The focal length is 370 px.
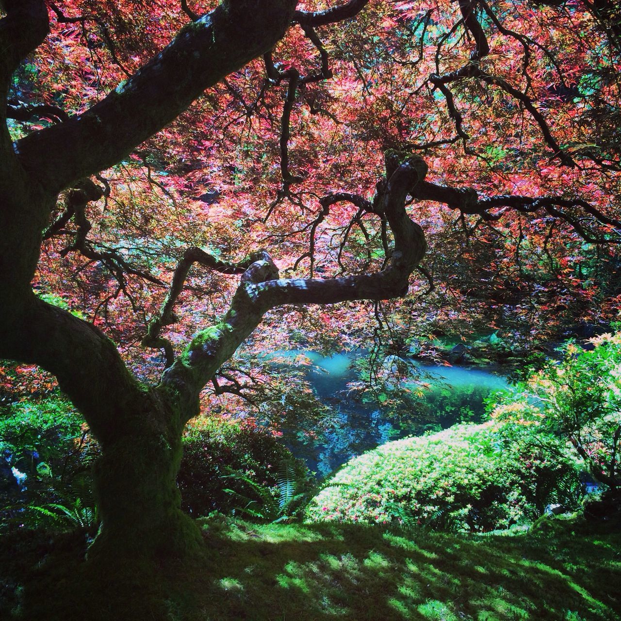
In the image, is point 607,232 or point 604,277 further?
point 604,277

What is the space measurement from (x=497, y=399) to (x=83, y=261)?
725 cm

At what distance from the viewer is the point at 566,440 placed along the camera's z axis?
494 cm

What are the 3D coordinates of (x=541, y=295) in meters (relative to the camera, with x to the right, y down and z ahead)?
(4.12, -0.26, 6.65)

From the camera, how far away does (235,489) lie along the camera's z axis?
15.3 feet

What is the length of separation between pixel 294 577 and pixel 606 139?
3941 millimetres

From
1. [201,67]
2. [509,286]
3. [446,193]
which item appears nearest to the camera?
[201,67]

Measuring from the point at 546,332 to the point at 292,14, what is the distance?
7883 millimetres

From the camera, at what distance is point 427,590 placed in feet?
7.87

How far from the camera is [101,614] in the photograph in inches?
71.9

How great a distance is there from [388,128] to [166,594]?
15.6ft

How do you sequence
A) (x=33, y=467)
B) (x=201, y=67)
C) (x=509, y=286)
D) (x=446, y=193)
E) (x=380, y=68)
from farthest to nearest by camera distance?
(x=509, y=286) > (x=33, y=467) > (x=380, y=68) > (x=446, y=193) > (x=201, y=67)

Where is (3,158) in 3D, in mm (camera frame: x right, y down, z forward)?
(-1361, -673, 1653)

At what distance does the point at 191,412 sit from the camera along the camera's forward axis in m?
2.98

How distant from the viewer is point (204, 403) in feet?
22.3

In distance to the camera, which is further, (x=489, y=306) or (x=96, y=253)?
(x=489, y=306)

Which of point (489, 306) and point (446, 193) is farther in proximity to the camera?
point (489, 306)

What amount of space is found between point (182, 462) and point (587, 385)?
202 inches

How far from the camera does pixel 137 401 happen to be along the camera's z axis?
250cm

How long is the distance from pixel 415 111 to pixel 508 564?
479 cm

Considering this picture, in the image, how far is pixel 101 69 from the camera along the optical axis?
4301mm

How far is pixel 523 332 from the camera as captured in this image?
777 cm

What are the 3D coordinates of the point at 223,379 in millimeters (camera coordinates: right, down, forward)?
(-1710, 1365, 7375)
